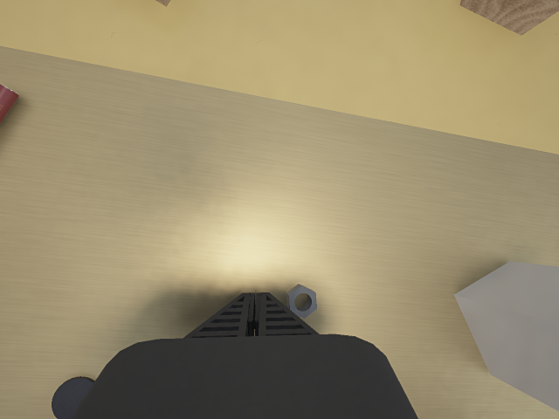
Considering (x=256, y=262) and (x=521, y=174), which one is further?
(x=521, y=174)

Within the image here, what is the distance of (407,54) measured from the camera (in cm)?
21.3

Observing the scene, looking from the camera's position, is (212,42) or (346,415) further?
(212,42)

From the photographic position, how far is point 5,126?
16.5 cm

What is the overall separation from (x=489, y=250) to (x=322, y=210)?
0.122 metres

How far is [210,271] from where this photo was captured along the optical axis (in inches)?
7.04

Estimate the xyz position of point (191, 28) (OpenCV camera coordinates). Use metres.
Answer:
(-0.053, -0.110, 0.188)

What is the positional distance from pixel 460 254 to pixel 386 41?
15.3 cm

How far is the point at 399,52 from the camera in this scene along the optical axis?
0.212 m

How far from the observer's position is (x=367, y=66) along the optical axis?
0.680 ft

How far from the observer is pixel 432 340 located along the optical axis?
0.660ft

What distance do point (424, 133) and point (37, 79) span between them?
23.4 cm

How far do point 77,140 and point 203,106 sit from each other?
0.233ft

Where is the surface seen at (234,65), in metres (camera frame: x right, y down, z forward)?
(-0.028, -0.088, 0.191)

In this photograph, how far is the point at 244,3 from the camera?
0.639ft

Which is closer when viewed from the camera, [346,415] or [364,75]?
[346,415]

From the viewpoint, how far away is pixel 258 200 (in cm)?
18.7
